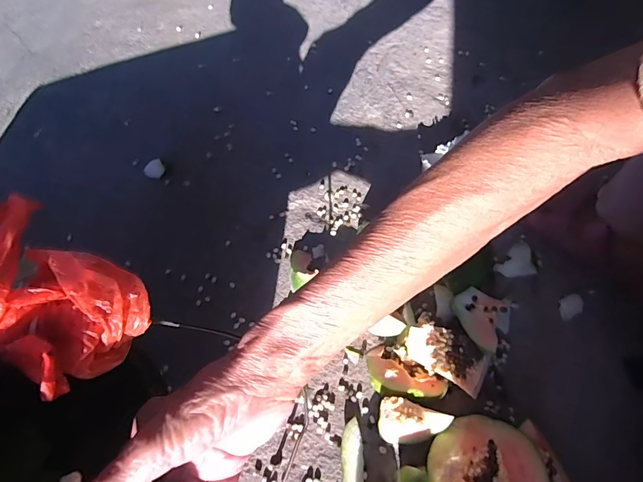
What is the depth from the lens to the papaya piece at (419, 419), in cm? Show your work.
Edges: (380, 401), (448, 426)
True span across the view: about 7.5 cm
Span in the image = sqrt((448 - 380)^2 + (426 - 401)^2) = 72 px
Focal length: about 390 px
Depth = focal length * true span / span in the image = 390 * 7.5 / 72 = 40.6 cm
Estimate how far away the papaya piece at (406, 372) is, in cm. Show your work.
Edges: (366, 351), (443, 396)
True span across the view: about 9.8 cm
Span in the image = sqrt((443 - 366)^2 + (396 - 351)^2) = 89 px
Depth = focal length * true span / span in the image = 390 * 9.8 / 89 = 42.9 cm
